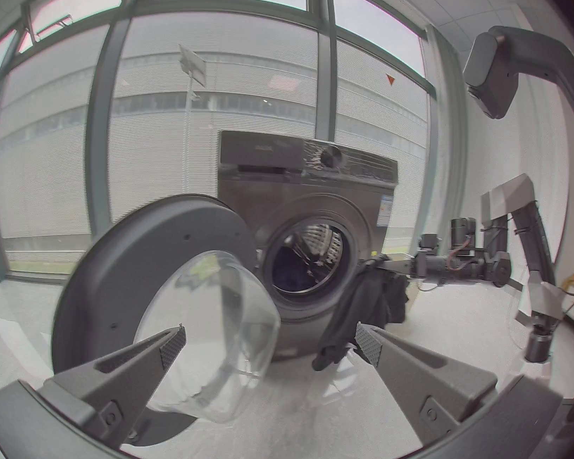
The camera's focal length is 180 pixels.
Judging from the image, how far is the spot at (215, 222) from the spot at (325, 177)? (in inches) 13.4 in
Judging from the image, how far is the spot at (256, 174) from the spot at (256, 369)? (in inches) 17.3 in
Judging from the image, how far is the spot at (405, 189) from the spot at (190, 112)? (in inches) 80.2 in
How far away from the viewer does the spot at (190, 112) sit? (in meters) 0.904 m
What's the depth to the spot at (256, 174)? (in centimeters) 43.3 cm
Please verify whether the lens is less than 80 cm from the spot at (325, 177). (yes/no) yes
